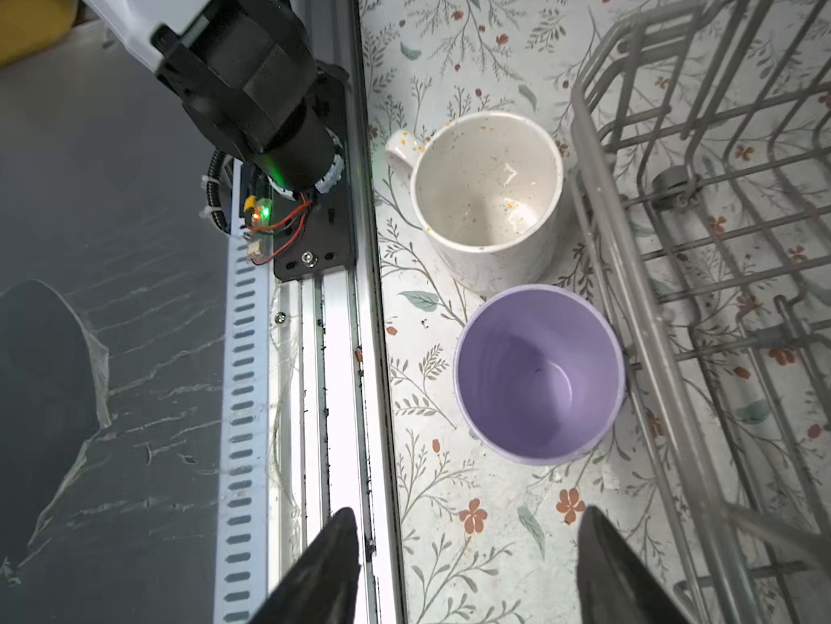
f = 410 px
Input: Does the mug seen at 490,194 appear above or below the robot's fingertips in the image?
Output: Above.
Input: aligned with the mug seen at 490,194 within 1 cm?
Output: No.
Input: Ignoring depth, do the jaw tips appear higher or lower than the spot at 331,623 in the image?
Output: Higher.
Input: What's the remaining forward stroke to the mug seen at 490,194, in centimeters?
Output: Around 26.1 cm.
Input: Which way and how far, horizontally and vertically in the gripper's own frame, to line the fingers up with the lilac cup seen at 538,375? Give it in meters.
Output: 0.052 m right / 0.089 m down.
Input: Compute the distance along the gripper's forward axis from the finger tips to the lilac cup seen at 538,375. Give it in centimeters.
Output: Around 17.0 cm.
